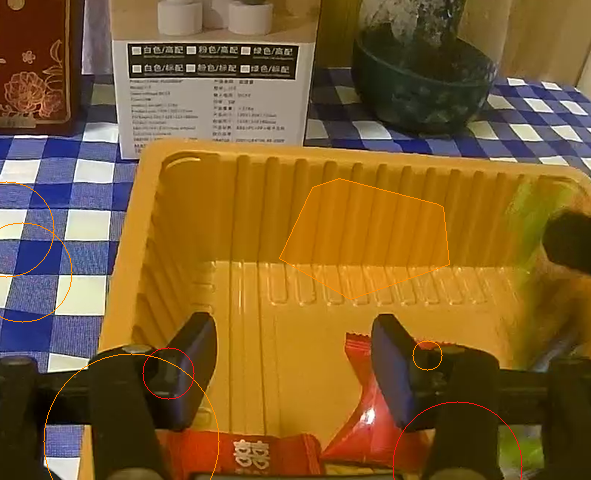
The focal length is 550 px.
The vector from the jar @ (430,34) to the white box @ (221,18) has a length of 6.4 inches.
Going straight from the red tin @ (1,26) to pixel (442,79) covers 13.0 inches.
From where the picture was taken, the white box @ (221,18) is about 12.6 inches away.
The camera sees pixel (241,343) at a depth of 11.0 inches.
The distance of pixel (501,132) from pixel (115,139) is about 13.6 inches.
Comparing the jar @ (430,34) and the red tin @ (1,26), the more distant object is the jar.
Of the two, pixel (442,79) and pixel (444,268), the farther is pixel (442,79).
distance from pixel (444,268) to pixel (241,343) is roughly 5.5 inches
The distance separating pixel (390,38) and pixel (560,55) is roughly 12.3 inches.
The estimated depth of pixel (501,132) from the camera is 19.3 inches.
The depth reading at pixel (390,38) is 15.9 inches.
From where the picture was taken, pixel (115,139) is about 15.7 inches away.
